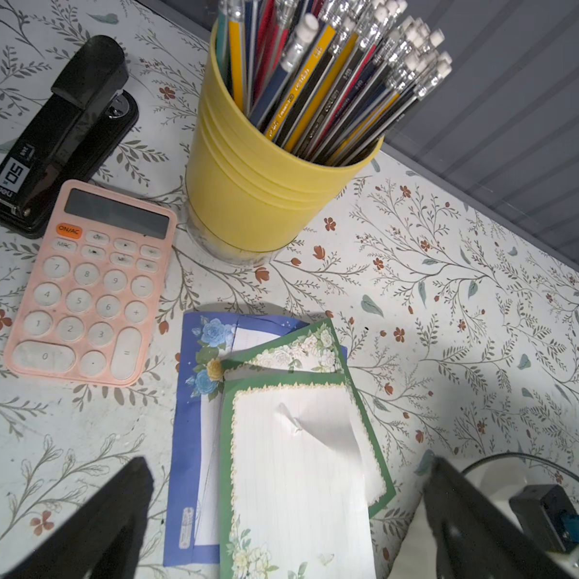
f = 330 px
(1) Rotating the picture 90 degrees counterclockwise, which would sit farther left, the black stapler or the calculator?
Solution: The black stapler.
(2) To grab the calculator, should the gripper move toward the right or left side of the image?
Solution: Left.
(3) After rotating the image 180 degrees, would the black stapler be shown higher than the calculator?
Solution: No.
